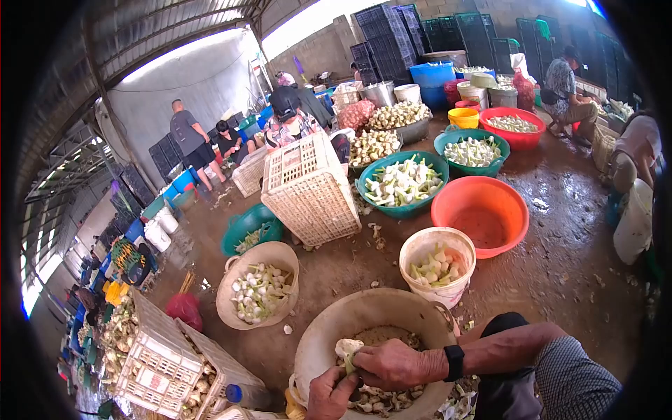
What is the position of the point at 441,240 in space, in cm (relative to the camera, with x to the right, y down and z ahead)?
(38.6, 9.2, 77.2)

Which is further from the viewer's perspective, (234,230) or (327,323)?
(234,230)

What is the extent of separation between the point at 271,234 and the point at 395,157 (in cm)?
97.5

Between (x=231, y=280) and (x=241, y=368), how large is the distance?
1.834 feet

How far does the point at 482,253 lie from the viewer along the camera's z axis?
0.732 m

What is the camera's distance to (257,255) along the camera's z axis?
1214 millimetres

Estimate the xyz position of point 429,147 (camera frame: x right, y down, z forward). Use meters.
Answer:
(0.781, -0.618, 1.737)

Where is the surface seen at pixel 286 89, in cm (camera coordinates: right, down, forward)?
(-32.5, -74.4, 106.5)

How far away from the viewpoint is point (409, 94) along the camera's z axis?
2.253 m

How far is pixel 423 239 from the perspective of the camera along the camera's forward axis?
30.97 inches

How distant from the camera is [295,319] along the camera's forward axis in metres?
0.949

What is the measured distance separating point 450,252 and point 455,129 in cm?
111.5

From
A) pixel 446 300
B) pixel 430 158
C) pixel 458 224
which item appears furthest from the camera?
pixel 430 158

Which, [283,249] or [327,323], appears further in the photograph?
[283,249]

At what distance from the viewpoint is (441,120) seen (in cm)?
216.2

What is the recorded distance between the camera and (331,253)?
1.184 meters

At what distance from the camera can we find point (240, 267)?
3.916ft

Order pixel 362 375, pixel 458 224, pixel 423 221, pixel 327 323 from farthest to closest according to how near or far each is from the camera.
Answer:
pixel 423 221, pixel 458 224, pixel 327 323, pixel 362 375

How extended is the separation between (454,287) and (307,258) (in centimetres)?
84.7

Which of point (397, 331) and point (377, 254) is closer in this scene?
point (397, 331)

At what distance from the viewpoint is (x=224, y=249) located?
143.6cm

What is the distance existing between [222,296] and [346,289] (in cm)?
70.6

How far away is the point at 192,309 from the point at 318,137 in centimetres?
119.3
